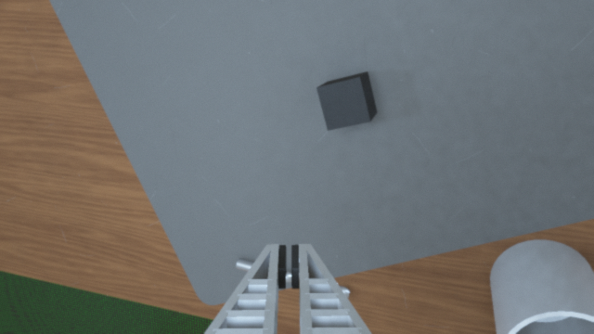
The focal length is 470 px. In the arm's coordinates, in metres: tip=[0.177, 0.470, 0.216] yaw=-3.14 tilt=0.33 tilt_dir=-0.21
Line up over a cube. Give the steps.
Cube: pixel (347, 101)
Going straight down, the gripper lands at: (377, 124)
Gap right in the picture ≈ -0.016 m
Gap up in the picture ≈ 0.021 m
Picture right, in the arm's axes = (cos(yaw), sin(yaw)) = (cos(-3.14), sin(-3.14)) = (-1.000, -0.002)
Picture up, in the arm's axes = (-sin(yaw), cos(yaw)) = (0.002, -1.000)
Move = gap right * picture right + gap up * picture up = -0.016 * (-1.000, -0.002) + 0.021 * (0.002, -1.000) = (0.016, -0.021) m
Goal = tip + move = (0.177, 0.470) + (0.016, -0.021) = (0.193, 0.449) m
Distance to move = sqrt(0.016^2 + (-0.021)^2) = 0.026 m
Lined up before moving (within 0.02 m)? 0.026 >= 0.02, so no
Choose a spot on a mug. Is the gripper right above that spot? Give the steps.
Mug: pixel (542, 289)
Going straight down, the gripper lands at: (377, 124)
Gap right in the picture ≈ 0.114 m
Gap up in the picture ≈ -0.079 m
Picture right, in the arm's axes = (cos(yaw), sin(yaw)) = (cos(-3.14), sin(-3.14)) = (-1.000, -0.002)
Picture up, in the arm's axes = (-sin(yaw), cos(yaw)) = (0.002, -1.000)
Move = gap right * picture right + gap up * picture up = 0.114 * (-1.000, -0.002) + (-0.079) * (0.002, -1.000) = (-0.114, 0.079) m
Goal = tip + move = (0.177, 0.470) + (-0.114, 0.079) = (0.063, 0.549) m
Distance to move = sqrt((-0.114)^2 + 0.079^2) = 0.139 m
Lined up (within 0.02 m)? 0.139 >= 0.02, so no
